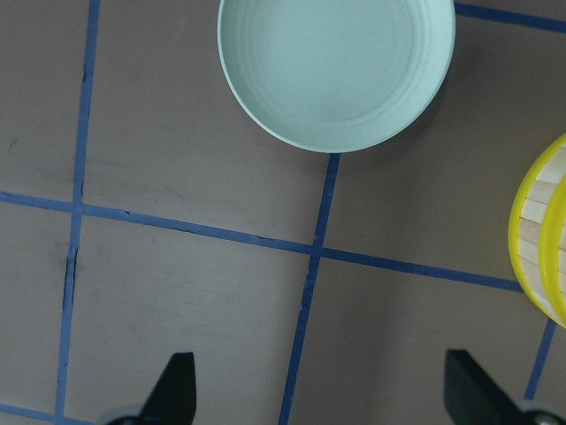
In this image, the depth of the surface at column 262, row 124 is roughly 35.9 cm.
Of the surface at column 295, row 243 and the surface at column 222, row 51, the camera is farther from the surface at column 295, row 243.
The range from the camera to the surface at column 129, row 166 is 39.9 cm.
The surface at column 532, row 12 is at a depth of 36.0 cm.
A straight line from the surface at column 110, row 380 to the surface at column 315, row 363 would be 22.0 cm long.
